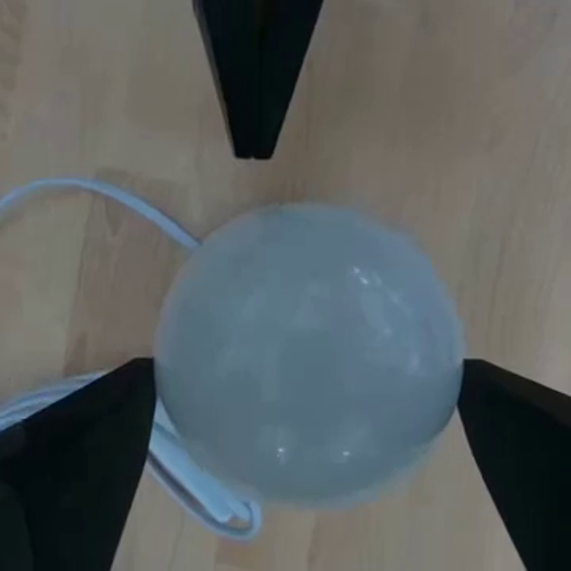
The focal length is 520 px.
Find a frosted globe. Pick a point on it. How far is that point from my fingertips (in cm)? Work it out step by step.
Where the fingertips would meet: at (307, 376), depth: about 10.9 cm
Frosted globe: at (308, 340), depth: about 9.0 cm
Ahead = object depth - fingertip depth = 9.0 - 10.9 = -1.9 cm
Right of the fingertips: about -0.2 cm
Down from the fingertips: about -1.0 cm
Straight-line distance = sqrt(ahead^2 + right^2 + down^2) = sqrt((-1.9)^2 + (-0.2)^2 + (-1.0)^2) = 2.2 cm
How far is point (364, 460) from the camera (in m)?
0.091
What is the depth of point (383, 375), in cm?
9.0
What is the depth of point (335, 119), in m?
0.228
